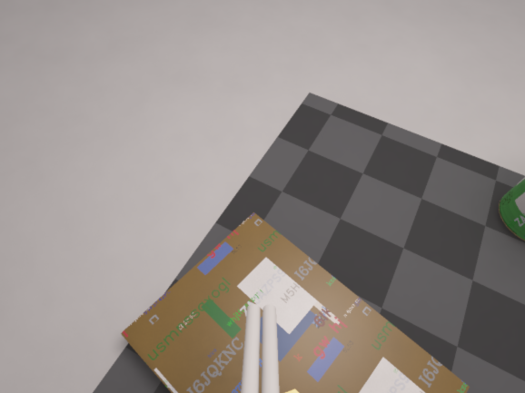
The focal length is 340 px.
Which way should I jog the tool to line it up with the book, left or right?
right

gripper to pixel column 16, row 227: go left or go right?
left

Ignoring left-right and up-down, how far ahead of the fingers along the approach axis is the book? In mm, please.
49

